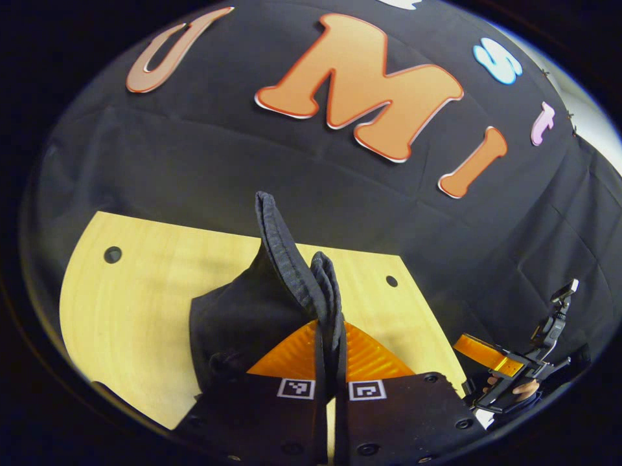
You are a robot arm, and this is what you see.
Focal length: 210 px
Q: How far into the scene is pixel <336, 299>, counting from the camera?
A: 142 mm
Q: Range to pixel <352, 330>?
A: 119 mm
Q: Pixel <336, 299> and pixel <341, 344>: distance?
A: 45 mm
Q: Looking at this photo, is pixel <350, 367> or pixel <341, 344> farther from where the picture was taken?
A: Pixel <341, 344>
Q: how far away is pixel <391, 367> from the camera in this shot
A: 71 mm
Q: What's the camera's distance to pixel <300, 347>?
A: 97 mm
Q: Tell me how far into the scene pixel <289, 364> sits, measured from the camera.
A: 80 mm
